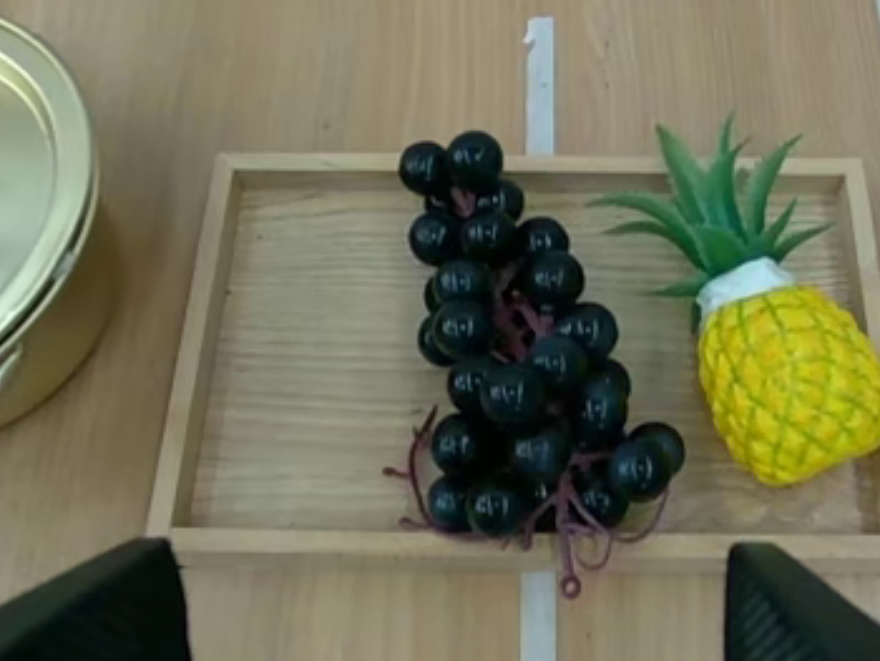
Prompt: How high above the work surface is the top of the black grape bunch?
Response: 6.4 centimetres.

